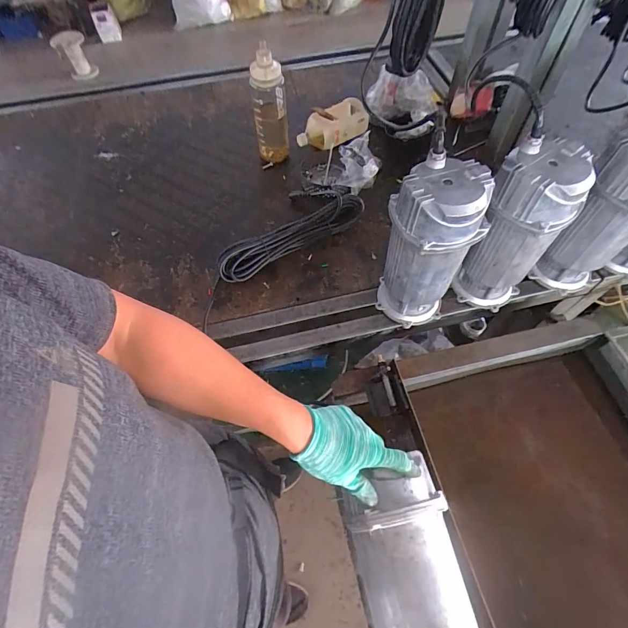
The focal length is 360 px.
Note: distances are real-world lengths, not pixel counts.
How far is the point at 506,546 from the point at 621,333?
1.180 m

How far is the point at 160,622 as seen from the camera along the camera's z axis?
0.236 m

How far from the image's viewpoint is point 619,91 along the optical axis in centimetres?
85.2

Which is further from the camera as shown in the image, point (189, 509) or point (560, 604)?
point (560, 604)

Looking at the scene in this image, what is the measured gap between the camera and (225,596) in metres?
0.313

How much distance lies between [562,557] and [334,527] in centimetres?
78.5

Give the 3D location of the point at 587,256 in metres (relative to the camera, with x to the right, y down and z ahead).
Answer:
(0.504, -0.105, 0.662)

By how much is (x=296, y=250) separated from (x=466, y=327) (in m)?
0.884

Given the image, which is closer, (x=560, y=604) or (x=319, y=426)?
(x=319, y=426)

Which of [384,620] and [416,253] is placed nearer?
[384,620]

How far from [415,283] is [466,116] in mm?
714

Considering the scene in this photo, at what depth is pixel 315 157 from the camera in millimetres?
1001

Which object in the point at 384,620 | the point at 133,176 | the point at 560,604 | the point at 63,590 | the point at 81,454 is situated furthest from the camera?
the point at 133,176

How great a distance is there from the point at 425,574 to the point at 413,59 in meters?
0.851

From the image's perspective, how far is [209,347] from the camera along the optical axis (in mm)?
421

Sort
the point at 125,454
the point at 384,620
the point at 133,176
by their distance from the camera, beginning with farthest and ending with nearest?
the point at 133,176 → the point at 384,620 → the point at 125,454

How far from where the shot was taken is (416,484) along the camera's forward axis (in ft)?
1.555

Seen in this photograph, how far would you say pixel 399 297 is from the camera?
0.671 meters

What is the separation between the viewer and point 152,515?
25.9 centimetres

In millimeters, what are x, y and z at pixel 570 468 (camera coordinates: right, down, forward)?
(473, 285, 662)

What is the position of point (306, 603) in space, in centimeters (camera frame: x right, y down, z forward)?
(-2.3, 91.7, 113.9)

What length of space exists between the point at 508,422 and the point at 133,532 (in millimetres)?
703

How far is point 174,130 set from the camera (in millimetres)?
1153
